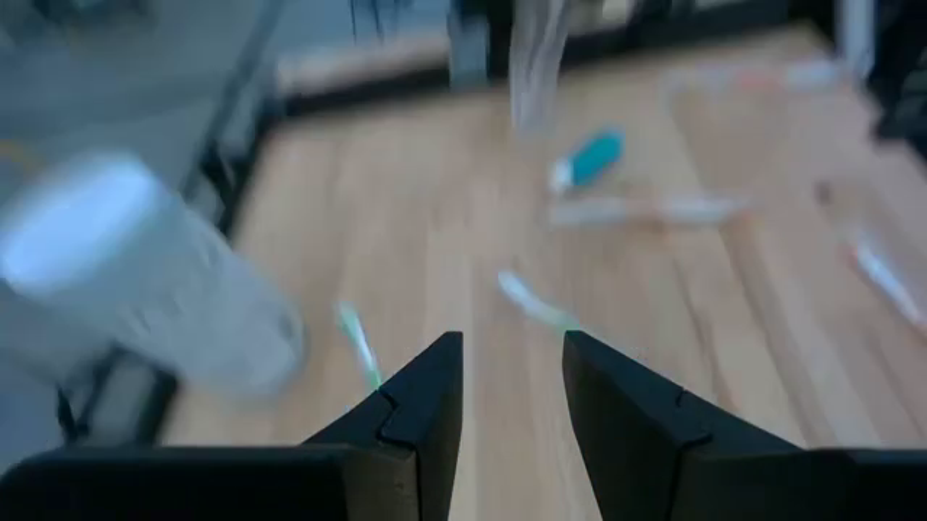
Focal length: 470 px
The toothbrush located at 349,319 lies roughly 36.6 cm from the fingertips.
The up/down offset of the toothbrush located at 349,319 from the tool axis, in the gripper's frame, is 14.8 cm down.
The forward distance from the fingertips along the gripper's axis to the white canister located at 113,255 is 16.7 cm.
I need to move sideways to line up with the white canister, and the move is 22.3 cm to the left.
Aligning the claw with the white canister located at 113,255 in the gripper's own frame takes 22.3 cm to the left and 3.5 cm down.
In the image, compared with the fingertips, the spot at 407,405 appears lower.
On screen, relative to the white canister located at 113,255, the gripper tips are lower.
